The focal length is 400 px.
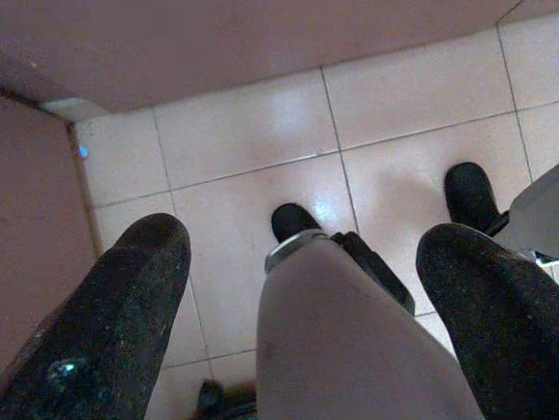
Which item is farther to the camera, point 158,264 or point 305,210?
point 305,210

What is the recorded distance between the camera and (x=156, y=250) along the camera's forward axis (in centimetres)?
8.0

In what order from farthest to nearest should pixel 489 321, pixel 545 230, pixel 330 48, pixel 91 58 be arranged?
pixel 330 48, pixel 91 58, pixel 545 230, pixel 489 321

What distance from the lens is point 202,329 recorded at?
25.58 inches

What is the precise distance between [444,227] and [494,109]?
61.5 cm

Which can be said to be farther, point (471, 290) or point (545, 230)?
point (545, 230)

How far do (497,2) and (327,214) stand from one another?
1.215 feet

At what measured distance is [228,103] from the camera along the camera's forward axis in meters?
0.62

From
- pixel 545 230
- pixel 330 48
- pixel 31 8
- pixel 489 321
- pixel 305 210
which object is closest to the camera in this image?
pixel 489 321

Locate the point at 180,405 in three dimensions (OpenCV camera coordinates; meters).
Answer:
(-0.166, 0.328, 0.651)

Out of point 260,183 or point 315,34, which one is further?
point 260,183

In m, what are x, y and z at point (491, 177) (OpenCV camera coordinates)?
(0.337, -0.052, 0.617)

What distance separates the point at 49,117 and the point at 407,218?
1.834 feet

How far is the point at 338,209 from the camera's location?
625mm

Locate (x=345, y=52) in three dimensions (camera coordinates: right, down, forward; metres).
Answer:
(0.097, -0.231, 0.568)

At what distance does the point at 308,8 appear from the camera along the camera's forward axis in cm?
40.4

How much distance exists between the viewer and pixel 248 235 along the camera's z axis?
633 mm

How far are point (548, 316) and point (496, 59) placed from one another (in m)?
0.67

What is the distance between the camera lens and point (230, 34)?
420mm

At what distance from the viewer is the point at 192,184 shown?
24.90 inches

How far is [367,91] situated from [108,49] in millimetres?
382

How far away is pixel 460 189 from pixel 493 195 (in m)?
0.06

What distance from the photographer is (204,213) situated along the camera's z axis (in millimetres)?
634
